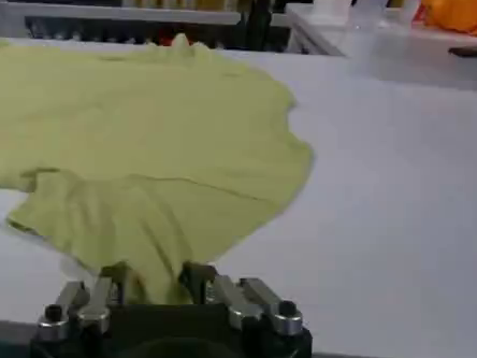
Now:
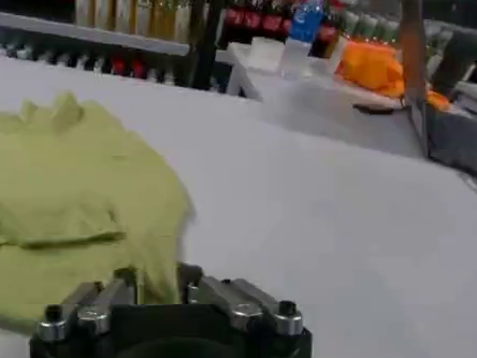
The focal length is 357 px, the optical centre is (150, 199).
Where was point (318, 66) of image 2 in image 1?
[389, 16]
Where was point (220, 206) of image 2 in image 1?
[342, 160]
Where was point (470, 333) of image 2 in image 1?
out of view
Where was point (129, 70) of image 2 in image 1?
hidden
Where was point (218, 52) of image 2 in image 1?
[274, 15]
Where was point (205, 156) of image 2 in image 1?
[307, 113]
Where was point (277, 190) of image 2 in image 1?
[395, 141]
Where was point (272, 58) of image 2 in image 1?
[339, 14]
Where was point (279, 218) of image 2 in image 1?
[408, 167]
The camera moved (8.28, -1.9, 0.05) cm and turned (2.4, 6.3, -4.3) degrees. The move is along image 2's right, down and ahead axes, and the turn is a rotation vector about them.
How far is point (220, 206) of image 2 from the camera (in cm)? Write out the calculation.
Match in image 1: (342, 160)
Lens distortion: small
With the camera's turn undone = (342, 160) rotated by (-2.4, -6.3, 4.3) degrees = (295, 189)
Disparity in x = 295 - 220 = 75 px
Pixels from centre = 295 - 150 = 145 px
Depth = (focal length * move right - pixels from centre * move ahead) / disparity = (357 * 8.28 - 145 * 0.05) / 75 = (2955.96 - 7.25) / 75 = 2948.71 / 75 = 39.3 cm
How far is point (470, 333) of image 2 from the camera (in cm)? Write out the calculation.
Match in image 1: out of view, so can't triangulate
Depth ~ 29.0 cm
